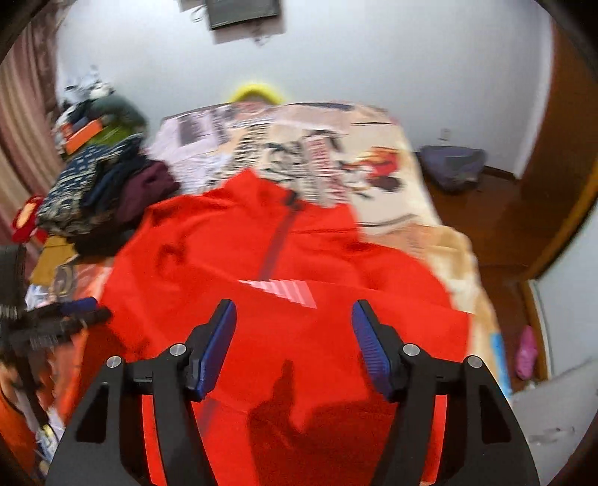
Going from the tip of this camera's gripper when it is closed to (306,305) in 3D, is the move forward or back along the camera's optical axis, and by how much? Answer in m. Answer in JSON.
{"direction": "forward", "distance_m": 0.117}

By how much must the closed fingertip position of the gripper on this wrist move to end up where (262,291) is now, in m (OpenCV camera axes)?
(-0.036, 0.016, 0.141)

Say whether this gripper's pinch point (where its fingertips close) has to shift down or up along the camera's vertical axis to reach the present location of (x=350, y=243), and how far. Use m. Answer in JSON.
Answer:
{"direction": "up", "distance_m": 0.043}

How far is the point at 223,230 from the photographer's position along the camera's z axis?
331 mm

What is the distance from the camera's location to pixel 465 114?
99.8cm

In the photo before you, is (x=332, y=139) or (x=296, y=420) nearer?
(x=296, y=420)

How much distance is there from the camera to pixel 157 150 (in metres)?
0.53

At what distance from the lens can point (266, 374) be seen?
0.650ft

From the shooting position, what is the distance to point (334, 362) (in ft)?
0.62

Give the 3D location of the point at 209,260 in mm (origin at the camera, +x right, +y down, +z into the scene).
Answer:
(-115, 18, 307)

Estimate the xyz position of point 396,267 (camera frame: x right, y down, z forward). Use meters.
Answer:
(0.126, 0.024, 0.257)

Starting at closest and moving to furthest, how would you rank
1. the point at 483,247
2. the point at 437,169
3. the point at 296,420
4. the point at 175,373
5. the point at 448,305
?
the point at 175,373
the point at 296,420
the point at 448,305
the point at 483,247
the point at 437,169

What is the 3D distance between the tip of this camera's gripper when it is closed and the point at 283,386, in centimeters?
10.8

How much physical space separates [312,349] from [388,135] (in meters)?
0.59

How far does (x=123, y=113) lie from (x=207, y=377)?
1765mm

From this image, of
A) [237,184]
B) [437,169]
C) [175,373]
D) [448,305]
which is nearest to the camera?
[175,373]

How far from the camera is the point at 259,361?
21.0 centimetres

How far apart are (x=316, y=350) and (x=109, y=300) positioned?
31.1cm

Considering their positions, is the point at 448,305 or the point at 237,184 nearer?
the point at 448,305

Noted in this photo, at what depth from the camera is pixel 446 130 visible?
3.733 ft

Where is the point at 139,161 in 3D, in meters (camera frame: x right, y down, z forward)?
(-0.314, -0.178, 0.378)

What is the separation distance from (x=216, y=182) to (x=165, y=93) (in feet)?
4.31

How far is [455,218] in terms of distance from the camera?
103.7 centimetres

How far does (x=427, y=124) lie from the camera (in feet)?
3.76

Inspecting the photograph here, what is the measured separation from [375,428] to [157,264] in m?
0.34

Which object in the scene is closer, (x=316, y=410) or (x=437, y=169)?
(x=316, y=410)

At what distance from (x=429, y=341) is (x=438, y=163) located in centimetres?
126.8
